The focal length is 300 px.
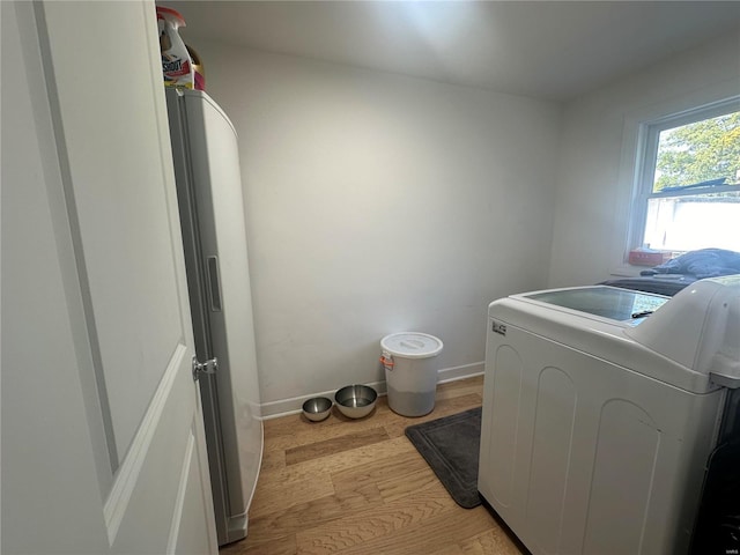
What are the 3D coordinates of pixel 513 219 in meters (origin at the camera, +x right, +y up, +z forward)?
(1.21, 0.49, 2.48)

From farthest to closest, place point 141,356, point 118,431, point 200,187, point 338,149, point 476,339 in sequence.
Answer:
point 476,339
point 338,149
point 200,187
point 141,356
point 118,431

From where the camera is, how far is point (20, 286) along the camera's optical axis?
0.21m

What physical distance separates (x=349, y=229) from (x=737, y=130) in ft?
7.44

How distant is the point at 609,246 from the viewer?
2195 mm

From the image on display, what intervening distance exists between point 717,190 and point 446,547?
7.87 ft

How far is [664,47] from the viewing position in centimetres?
171

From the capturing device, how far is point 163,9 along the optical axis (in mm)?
888

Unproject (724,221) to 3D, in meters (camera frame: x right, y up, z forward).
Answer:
(2.06, 0.33, 1.71)

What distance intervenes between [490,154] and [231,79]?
6.09ft

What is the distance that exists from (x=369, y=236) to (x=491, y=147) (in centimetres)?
123

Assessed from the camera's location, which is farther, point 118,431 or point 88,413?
point 118,431

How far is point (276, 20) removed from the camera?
146 centimetres

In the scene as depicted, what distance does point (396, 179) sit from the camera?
2088 millimetres

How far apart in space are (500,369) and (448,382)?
141cm

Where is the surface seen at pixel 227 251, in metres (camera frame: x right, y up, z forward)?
(-0.56, 0.10, 1.16)

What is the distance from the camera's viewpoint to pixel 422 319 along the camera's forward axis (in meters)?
2.33

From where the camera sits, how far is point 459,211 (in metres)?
2.31

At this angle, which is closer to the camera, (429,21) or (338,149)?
(429,21)

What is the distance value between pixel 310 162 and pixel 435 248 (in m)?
1.09

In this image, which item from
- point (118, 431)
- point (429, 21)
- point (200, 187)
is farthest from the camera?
point (429, 21)

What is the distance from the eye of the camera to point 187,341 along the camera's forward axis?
2.47ft

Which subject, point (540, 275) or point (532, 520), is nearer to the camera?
point (532, 520)
